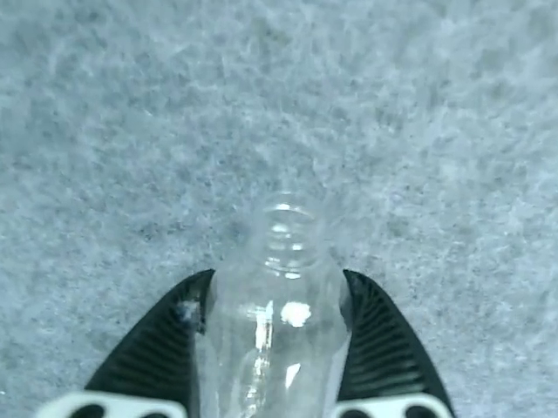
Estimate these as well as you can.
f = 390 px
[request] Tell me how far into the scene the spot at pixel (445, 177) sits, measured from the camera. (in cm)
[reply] 11.5 centimetres
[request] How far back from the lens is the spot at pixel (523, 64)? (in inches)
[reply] 3.9 inches
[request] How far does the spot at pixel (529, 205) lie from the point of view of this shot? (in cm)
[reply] 11.7 centimetres
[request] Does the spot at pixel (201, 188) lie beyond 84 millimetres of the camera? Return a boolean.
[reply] True
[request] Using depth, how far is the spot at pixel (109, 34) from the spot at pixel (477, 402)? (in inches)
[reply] 7.1 inches
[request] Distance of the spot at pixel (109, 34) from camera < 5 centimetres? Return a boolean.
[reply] False
